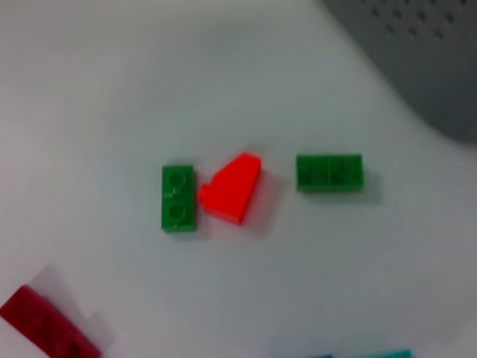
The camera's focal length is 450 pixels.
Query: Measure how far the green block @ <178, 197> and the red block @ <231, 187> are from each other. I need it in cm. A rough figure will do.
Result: around 3 centimetres
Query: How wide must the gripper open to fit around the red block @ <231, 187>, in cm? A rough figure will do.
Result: around 2 centimetres
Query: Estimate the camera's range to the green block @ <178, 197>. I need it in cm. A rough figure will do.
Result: around 22 centimetres
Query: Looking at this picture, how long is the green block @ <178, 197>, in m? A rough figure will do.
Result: around 0.03 metres
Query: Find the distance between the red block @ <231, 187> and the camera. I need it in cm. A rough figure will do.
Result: around 22 centimetres
